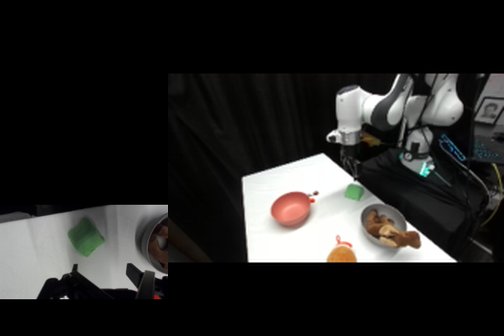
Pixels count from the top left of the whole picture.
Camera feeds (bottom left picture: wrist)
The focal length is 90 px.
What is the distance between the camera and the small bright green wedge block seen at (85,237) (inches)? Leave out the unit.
10.1
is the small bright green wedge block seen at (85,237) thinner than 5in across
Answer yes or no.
Yes.
